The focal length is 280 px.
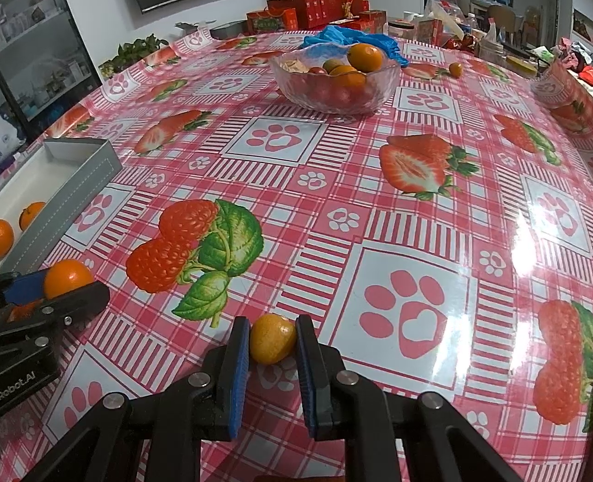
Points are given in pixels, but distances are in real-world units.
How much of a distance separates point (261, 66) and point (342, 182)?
11.92 inches

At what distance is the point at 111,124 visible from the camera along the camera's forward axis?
12.63 inches

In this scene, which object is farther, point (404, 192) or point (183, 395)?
point (404, 192)

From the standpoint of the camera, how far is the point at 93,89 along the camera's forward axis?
1.050 meters

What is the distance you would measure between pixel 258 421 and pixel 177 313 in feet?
0.233

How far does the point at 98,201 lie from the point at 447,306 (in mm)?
276

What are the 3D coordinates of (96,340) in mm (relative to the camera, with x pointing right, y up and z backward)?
(-116, -58, -128)

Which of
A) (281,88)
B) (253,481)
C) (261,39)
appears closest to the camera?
(253,481)

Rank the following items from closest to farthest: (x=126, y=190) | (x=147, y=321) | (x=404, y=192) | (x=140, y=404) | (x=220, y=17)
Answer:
1. (x=140, y=404)
2. (x=147, y=321)
3. (x=404, y=192)
4. (x=126, y=190)
5. (x=220, y=17)

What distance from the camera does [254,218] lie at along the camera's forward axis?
0.565 ft

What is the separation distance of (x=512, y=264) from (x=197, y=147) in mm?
262

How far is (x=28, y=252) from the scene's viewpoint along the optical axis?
0.153 m

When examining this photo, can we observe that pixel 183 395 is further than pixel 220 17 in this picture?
No

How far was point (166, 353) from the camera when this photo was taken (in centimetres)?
12.3

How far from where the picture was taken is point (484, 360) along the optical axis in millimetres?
106

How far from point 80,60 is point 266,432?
167.0cm

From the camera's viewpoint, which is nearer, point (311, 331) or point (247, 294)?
point (311, 331)

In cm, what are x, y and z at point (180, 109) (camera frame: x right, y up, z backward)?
(-13.8, 16.3, -29.9)

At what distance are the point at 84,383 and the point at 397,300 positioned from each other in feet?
0.583

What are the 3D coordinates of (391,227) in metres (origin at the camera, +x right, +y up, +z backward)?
(0.055, 0.008, -0.159)

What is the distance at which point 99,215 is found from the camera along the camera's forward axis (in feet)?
0.642

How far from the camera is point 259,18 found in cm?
154.7

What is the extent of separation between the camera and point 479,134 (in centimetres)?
21.7
